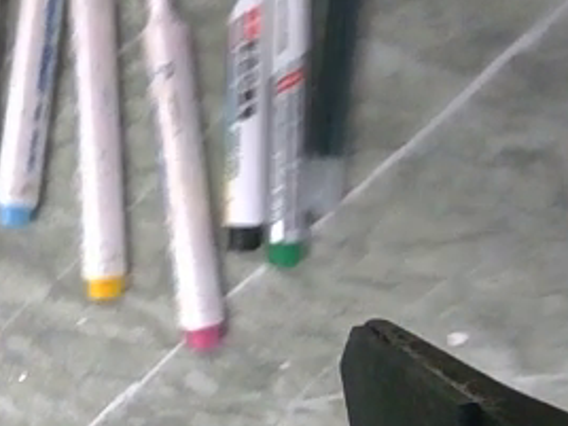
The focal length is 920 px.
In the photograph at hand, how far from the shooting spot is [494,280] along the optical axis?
0.871 ft

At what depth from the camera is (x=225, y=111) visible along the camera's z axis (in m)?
0.265

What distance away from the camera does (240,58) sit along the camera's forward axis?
0.255 meters

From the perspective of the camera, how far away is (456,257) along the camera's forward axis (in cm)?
26.5

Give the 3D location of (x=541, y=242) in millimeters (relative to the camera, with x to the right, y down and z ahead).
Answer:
(67, 8, 263)

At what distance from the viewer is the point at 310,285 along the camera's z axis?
26.9 centimetres

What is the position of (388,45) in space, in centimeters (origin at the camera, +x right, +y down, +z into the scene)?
(2.7, -4.5, 26.1)

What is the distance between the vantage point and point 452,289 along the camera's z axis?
0.266 metres

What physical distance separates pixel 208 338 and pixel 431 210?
7.1 cm

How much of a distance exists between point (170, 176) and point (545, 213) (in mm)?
102

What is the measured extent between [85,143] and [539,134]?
0.403 ft

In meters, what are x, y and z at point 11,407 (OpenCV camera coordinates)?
(-0.086, 0.062, 0.280)

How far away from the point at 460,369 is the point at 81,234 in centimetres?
17.1

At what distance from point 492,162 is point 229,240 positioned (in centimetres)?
7.4

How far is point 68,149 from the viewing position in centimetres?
27.0

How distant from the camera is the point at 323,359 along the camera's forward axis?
27.1 centimetres

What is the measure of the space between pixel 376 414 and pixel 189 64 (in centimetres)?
15.1

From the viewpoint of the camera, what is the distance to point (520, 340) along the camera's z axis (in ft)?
0.875
